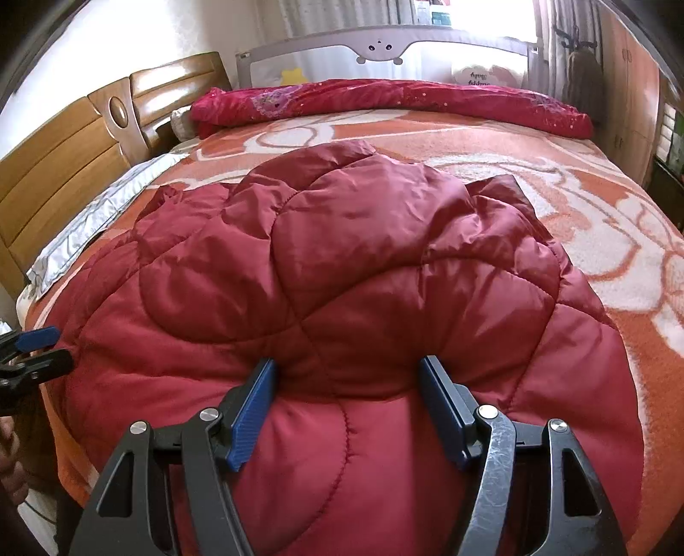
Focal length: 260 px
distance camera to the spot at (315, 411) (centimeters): 11
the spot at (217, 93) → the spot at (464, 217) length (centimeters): 151
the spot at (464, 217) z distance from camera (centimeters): 14
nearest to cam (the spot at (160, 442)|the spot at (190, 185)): spot at (160, 442)
